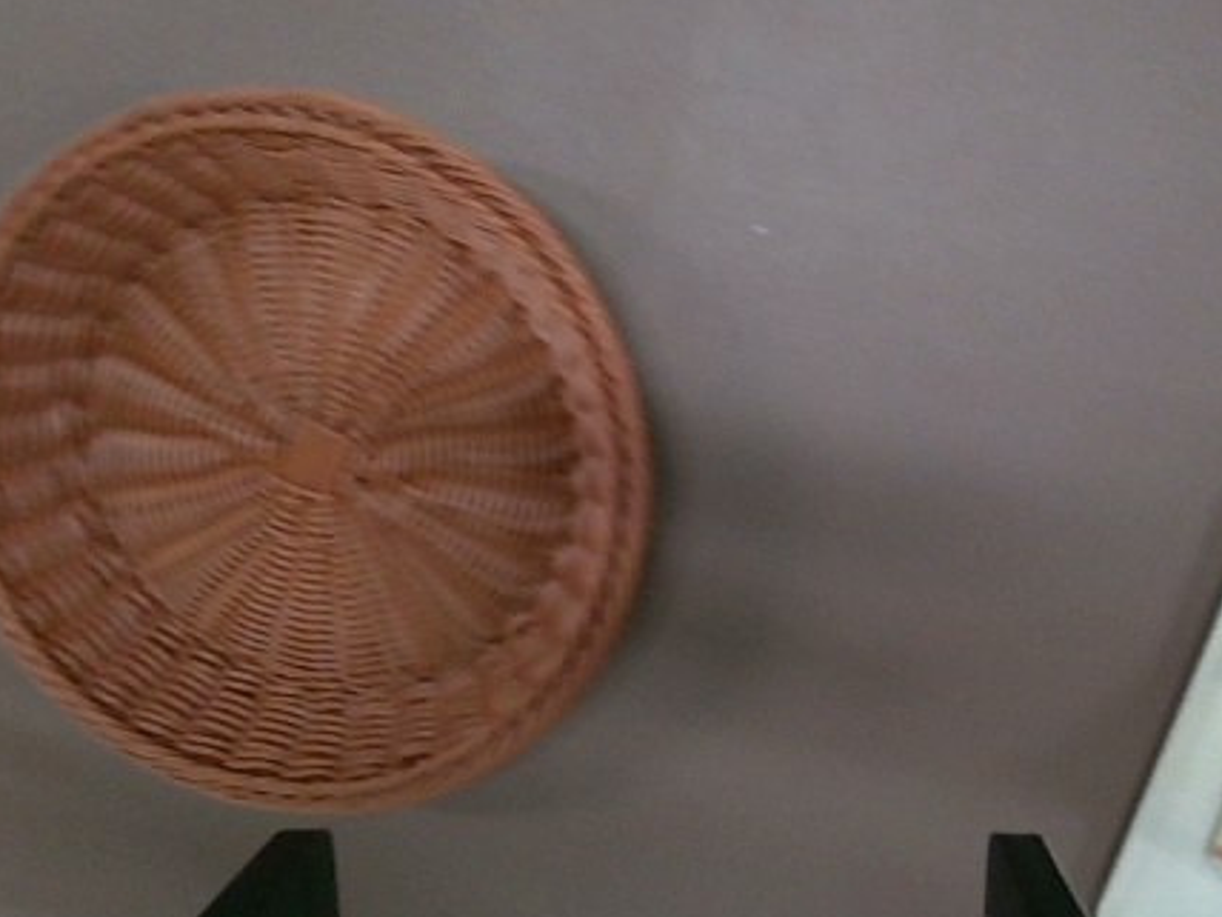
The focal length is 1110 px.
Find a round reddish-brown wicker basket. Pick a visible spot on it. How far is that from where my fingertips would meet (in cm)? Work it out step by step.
Where the fingertips would meet: at (670, 849), depth ≈ 16.3 cm
Round reddish-brown wicker basket: at (292, 452), depth ≈ 48.0 cm
Ahead = object depth - fingertip depth = 48.0 - 16.3 = 31.7 cm
Right of the fingertips ≈ -18.8 cm
Down from the fingertips ≈ -7.1 cm
Distance = √(ahead² + right² + down²) = √(31.7² + (-18.8)² + (-7.1)²) = 37.5 cm
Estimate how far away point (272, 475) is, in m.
0.48
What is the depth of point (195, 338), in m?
0.47
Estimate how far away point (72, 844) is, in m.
0.54
